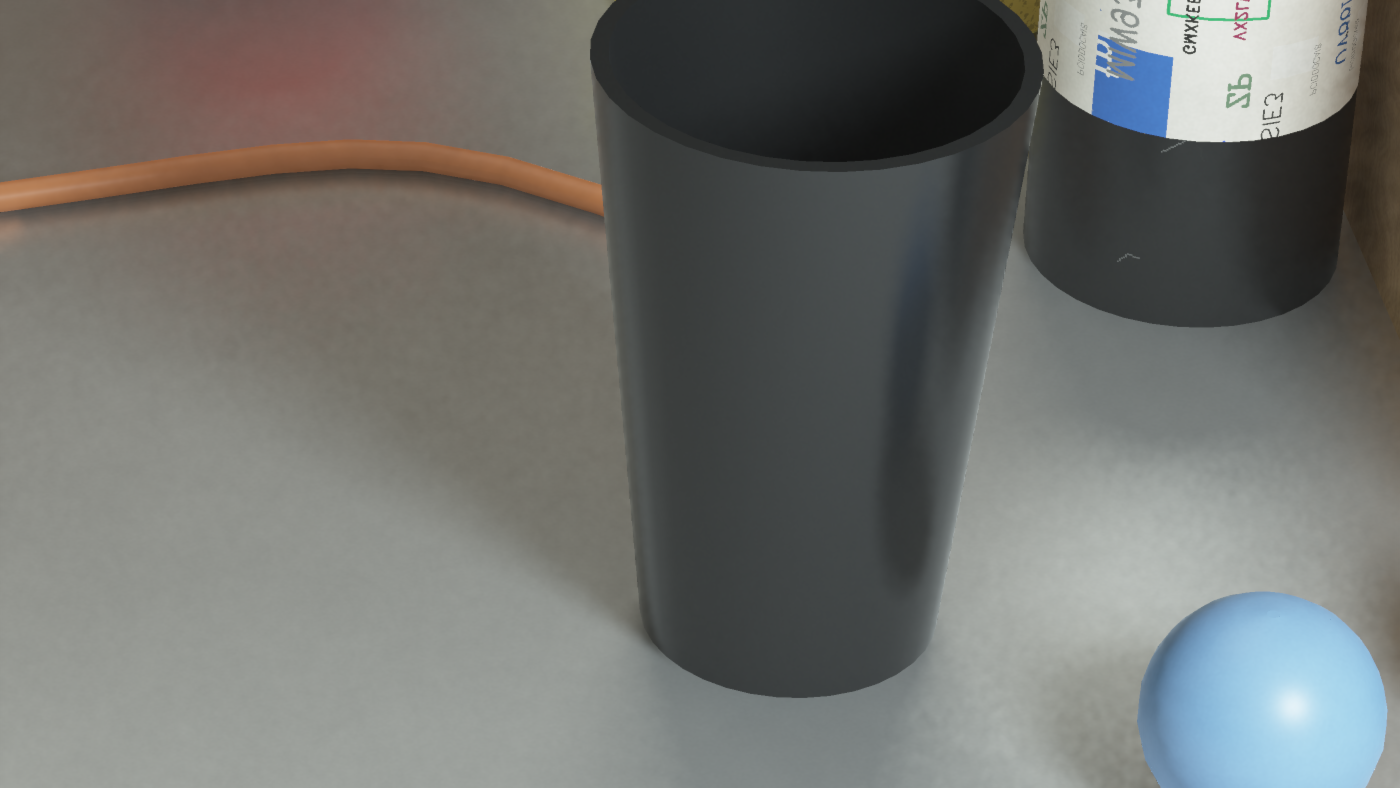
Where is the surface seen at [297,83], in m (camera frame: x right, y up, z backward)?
(-0.080, 0.062, -1.051)

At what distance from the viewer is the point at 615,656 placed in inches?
35.13

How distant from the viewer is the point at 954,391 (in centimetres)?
85.8

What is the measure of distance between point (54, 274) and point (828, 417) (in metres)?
0.201

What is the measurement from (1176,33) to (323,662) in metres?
0.196

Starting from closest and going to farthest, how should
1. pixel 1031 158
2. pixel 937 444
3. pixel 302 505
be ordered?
pixel 937 444 < pixel 302 505 < pixel 1031 158

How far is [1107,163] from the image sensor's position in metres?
0.973

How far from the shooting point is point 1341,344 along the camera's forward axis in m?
0.982

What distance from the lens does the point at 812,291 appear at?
2.724ft

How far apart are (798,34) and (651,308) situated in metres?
0.061

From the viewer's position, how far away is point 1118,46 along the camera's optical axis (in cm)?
95.9

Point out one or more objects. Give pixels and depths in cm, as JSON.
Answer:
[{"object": "ball", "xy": [1262, 698], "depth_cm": 83.1}]

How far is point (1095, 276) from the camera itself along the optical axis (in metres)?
0.986

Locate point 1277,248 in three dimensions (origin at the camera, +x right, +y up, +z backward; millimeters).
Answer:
(107, 27, -981)

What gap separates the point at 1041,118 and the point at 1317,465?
8.8 centimetres

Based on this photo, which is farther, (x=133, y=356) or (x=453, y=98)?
(x=453, y=98)

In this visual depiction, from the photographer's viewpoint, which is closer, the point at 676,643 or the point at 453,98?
the point at 676,643

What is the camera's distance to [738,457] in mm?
854
